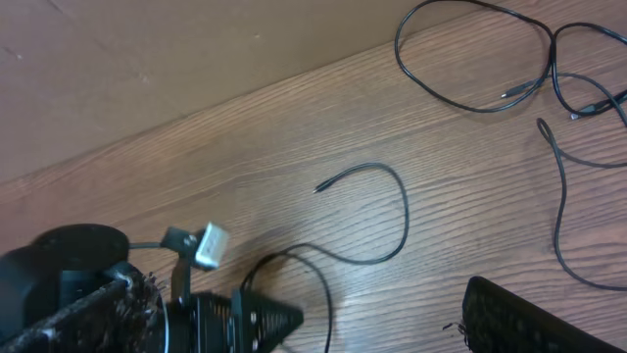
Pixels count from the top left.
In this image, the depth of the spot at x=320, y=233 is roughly 0.472 m.
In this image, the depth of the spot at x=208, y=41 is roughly 0.461 m.
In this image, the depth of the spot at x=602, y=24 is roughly 0.467 m.
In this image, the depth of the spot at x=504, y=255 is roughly 0.407 m.
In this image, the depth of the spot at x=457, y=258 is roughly 0.419 m.
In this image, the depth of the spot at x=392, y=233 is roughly 0.448 m.
